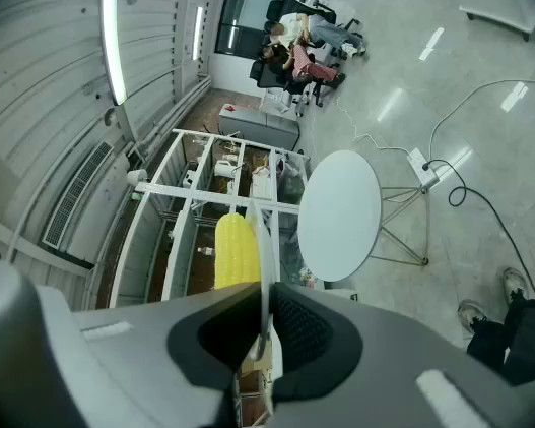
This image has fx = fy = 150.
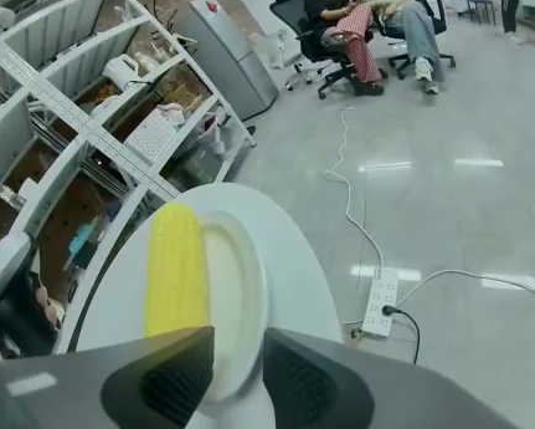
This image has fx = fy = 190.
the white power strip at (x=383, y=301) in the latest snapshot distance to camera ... 0.55 meters
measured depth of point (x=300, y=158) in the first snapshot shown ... 2.03 meters
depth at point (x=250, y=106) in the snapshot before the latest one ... 3.69 meters
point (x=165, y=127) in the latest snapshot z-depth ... 1.03 meters
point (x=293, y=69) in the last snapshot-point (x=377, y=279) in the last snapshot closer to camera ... point (x=377, y=279) in the last snapshot
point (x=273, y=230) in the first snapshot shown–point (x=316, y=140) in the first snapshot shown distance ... 1.44 meters
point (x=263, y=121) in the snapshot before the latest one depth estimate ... 2.40 meters
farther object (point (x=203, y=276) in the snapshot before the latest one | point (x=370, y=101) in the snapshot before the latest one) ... point (x=203, y=276) in the snapshot before the latest one
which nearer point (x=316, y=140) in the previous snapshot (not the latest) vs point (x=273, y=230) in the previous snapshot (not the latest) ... point (x=273, y=230) in the previous snapshot (not the latest)
